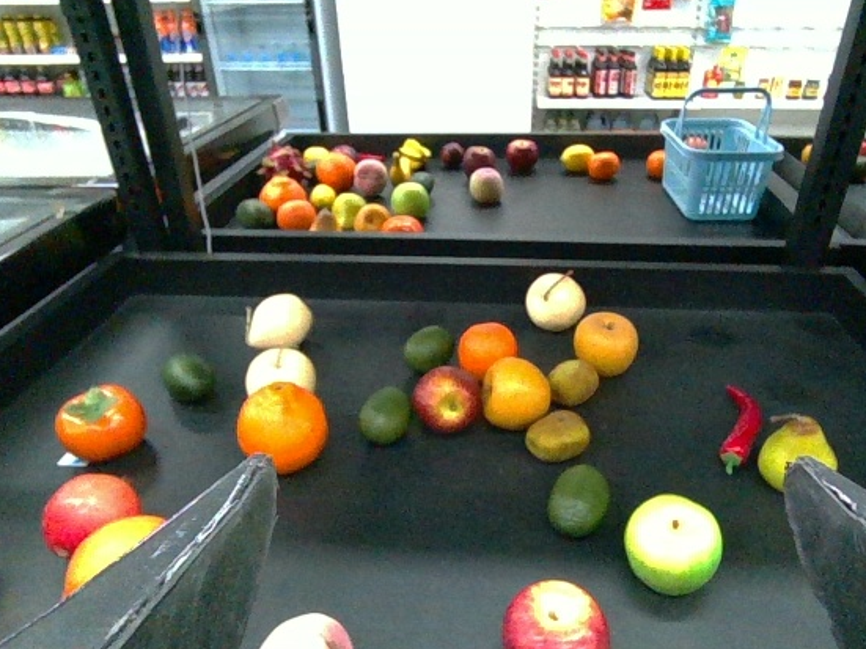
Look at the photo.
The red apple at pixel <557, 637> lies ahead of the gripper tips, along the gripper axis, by 8.4 inches.
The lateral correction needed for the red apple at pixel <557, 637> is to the right.
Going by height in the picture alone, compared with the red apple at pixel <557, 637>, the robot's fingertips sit higher.
